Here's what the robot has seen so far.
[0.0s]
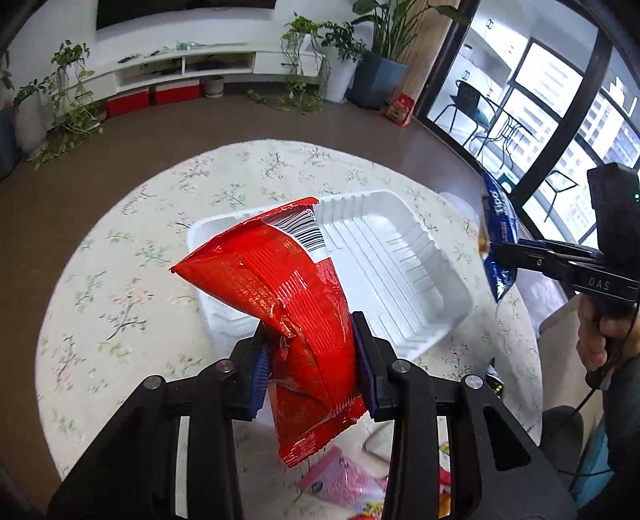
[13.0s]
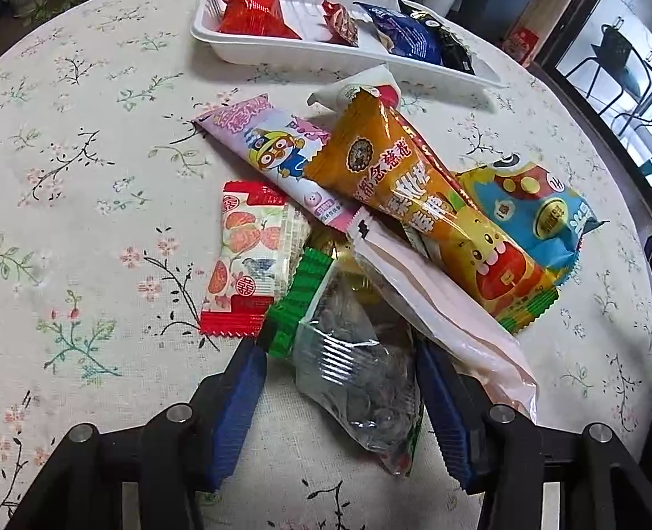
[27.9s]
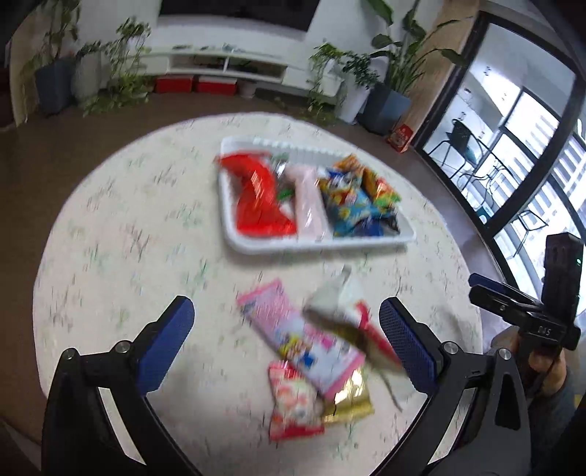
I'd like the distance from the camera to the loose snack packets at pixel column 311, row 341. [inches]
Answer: 7.5in
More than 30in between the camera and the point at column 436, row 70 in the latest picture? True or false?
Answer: true
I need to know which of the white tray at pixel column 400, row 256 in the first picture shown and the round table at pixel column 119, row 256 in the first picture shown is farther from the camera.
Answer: the white tray
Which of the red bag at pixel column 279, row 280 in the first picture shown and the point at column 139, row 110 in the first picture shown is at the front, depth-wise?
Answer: the red bag at pixel column 279, row 280 in the first picture shown
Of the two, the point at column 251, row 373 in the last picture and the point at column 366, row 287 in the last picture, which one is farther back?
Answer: the point at column 366, row 287 in the last picture
